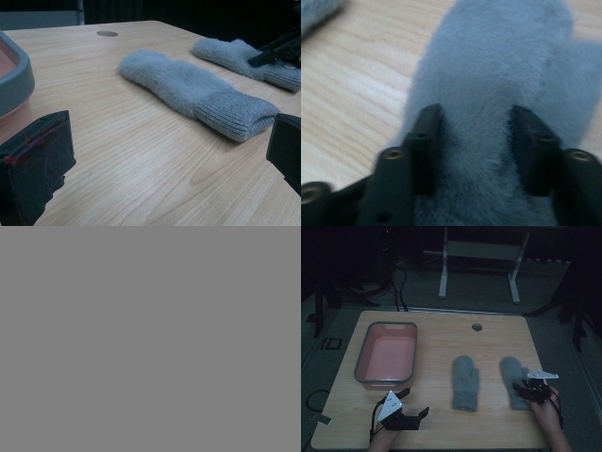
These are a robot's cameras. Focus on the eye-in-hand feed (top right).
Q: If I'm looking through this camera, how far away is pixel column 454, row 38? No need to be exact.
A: Around 0.14 meters.
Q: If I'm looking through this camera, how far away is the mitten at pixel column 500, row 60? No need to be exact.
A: Around 0.13 meters.
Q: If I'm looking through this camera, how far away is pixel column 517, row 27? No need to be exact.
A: Around 0.14 meters.
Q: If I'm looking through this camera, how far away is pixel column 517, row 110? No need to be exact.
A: Around 0.10 meters.
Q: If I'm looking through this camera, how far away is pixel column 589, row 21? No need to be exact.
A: Around 0.16 meters.
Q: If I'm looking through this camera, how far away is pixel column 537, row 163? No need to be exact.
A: Around 0.07 meters.
